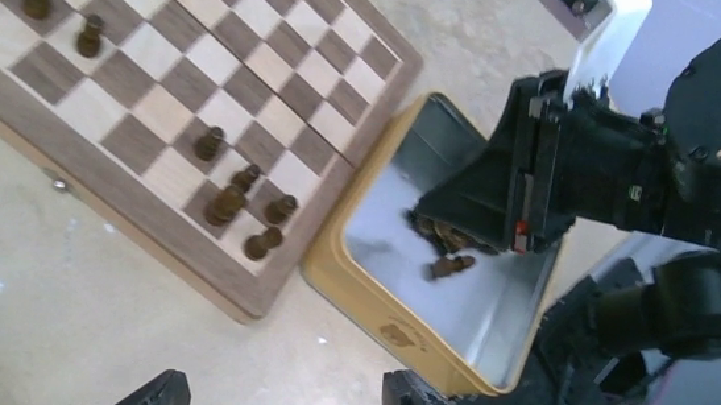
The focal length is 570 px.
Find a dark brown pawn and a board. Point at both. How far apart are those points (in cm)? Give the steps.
Dark brown pawn: pixel (94, 24), depth: about 32.0 cm
Board: pixel (249, 49), depth: about 40.2 cm
Gap across the image: about 8.1 cm
Depth gap = 40.2 - 32.0 = 8.2 cm
Total distance = sqrt(gap across the image^2 + depth gap^2) = sqrt(8.1^2 + 8.2^2) = 11.5 cm
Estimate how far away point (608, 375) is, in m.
0.561
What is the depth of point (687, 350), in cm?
47.0
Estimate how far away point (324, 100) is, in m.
0.428
